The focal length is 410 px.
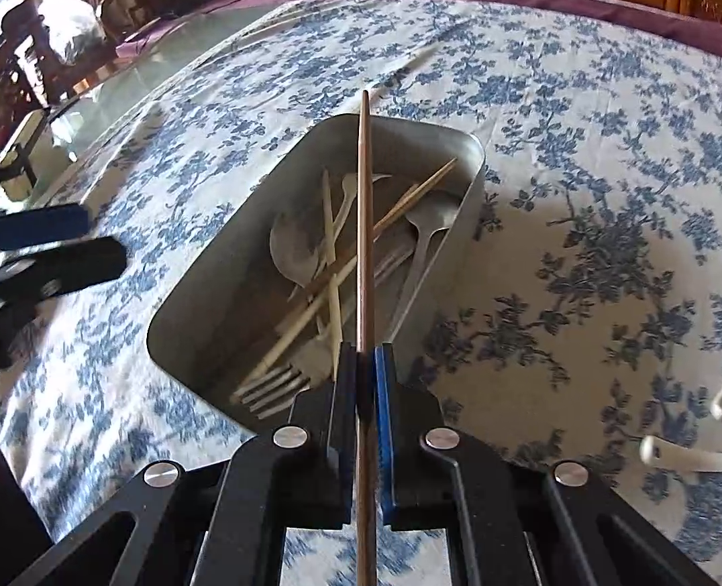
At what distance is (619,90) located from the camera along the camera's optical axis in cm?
32.9

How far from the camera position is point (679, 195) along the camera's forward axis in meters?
0.244

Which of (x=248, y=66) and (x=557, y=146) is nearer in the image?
(x=557, y=146)

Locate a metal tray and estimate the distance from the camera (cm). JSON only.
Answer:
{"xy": [464, 145], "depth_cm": 23.9}

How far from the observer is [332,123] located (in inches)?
10.69

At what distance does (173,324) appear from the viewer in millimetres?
210

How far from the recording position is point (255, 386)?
21.1cm

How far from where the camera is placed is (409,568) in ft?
0.529

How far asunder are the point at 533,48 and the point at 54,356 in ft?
1.919

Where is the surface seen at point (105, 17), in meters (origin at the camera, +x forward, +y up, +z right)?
(1.130, 1.060, -1.028)

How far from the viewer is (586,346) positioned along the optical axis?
0.204 metres

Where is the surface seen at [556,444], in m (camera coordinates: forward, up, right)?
(0.180, -0.078, 0.096)

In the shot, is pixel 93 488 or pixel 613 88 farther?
pixel 613 88

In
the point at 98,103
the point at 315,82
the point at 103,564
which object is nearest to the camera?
the point at 103,564

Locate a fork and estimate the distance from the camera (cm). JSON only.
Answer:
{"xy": [274, 383], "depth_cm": 21.3}

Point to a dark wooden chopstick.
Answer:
(364, 231)

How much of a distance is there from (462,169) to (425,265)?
0.069 meters

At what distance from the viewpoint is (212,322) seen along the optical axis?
0.236 meters

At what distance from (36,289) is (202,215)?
0.224 metres

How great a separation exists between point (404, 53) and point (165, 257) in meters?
0.351
